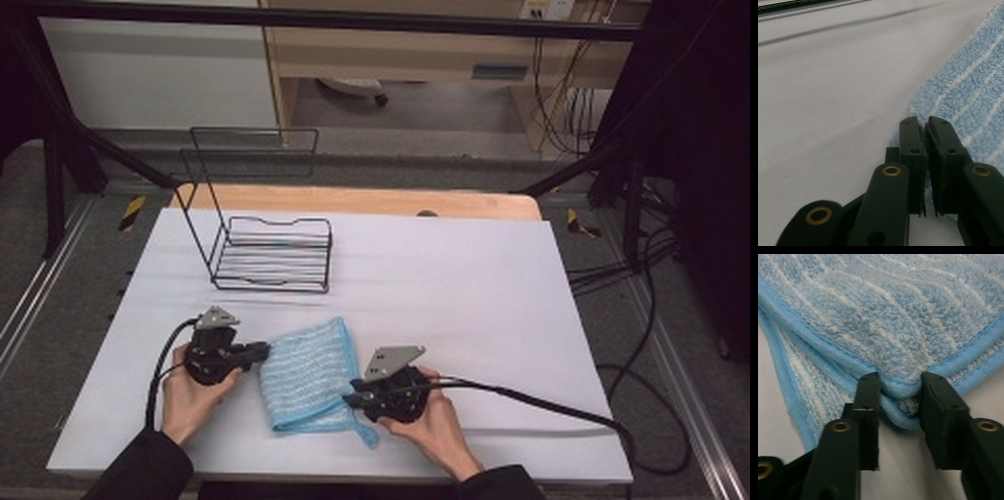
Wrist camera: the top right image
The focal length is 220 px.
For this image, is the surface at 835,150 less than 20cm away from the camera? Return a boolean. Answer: True
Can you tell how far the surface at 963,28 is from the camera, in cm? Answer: Around 17.9cm.
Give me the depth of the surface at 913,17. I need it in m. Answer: Around 0.174m.
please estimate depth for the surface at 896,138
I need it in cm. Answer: Around 12.3cm.
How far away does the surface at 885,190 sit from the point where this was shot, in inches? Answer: Around 2.5in.
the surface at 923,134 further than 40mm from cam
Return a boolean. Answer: True
